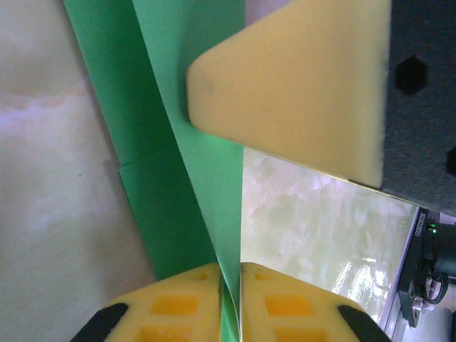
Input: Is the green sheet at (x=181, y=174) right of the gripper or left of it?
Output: left
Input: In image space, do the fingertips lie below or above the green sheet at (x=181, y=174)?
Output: below
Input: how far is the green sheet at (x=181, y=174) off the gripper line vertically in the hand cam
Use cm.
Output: up by 3.2
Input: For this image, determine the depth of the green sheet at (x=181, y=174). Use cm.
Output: 8.1
